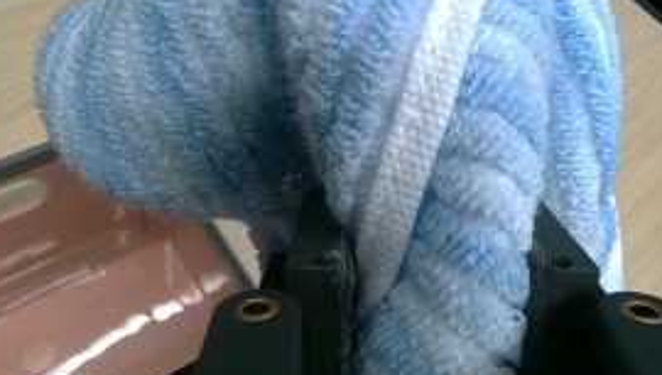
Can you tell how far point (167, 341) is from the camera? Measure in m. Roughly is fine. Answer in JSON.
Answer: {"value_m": 0.31}
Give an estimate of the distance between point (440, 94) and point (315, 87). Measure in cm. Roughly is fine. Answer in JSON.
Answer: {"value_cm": 2}
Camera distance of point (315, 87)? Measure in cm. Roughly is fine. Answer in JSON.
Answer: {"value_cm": 8}
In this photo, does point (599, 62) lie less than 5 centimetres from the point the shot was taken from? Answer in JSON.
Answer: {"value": false}
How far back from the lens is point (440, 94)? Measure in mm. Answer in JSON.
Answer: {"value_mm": 75}
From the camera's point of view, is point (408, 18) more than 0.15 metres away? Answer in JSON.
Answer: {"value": false}
